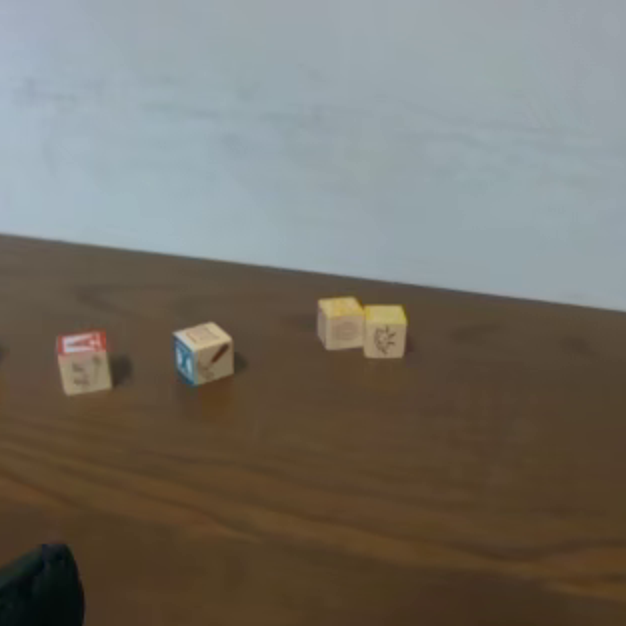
| object width the animal block located at (205, 343) | 4 centimetres. |
| the bee block located at (81, 349) grip opening | 3 centimetres. |
| depth reading for the bee block located at (81, 349) | 41 centimetres. |
